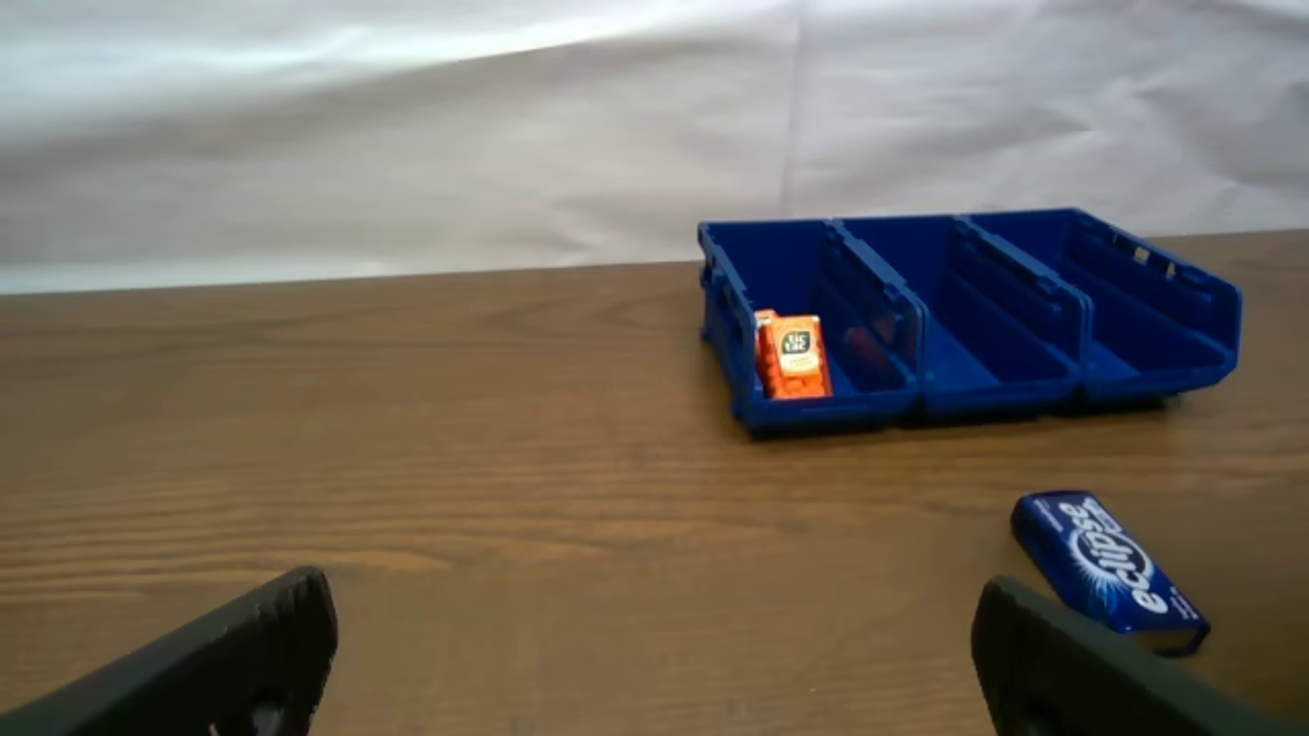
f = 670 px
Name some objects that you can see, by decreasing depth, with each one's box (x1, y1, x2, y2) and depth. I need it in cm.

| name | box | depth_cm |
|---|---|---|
| blue plastic bin | [834, 217, 1088, 417] | 43.7 |
| blue plastic bin | [969, 209, 1242, 403] | 42.5 |
| blue plastic bin | [699, 221, 922, 431] | 41.5 |
| orange tic tac box | [755, 311, 832, 399] | 39.9 |

